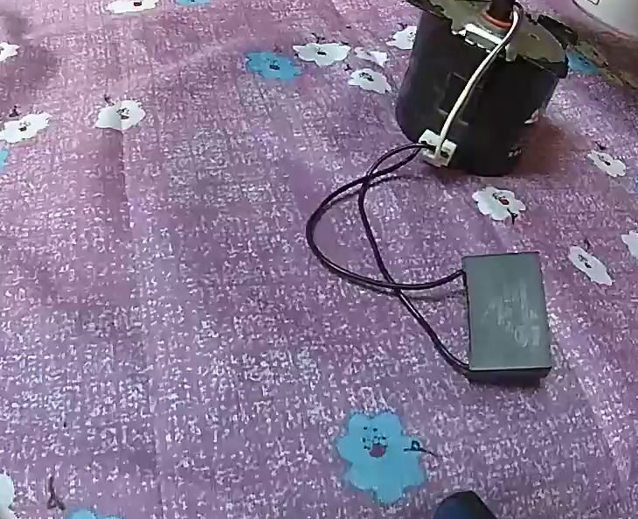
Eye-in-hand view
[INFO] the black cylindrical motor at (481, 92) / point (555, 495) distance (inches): 5.1
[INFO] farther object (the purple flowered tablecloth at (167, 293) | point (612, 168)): point (612, 168)
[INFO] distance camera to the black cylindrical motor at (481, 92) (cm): 17.9
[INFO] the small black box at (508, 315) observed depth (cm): 13.9
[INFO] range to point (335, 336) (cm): 14.1
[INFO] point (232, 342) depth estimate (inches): 5.3
